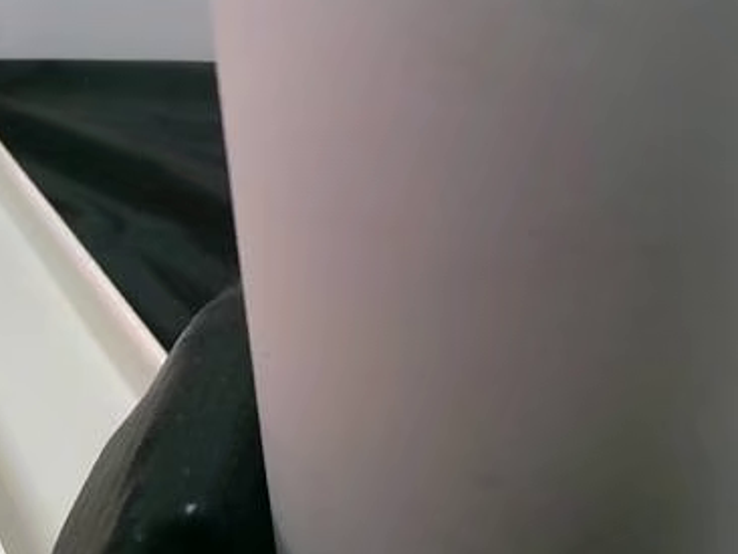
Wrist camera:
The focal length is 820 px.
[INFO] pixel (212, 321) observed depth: 7 cm.
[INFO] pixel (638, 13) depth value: 4 cm.
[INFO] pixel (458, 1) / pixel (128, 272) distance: 31 cm.
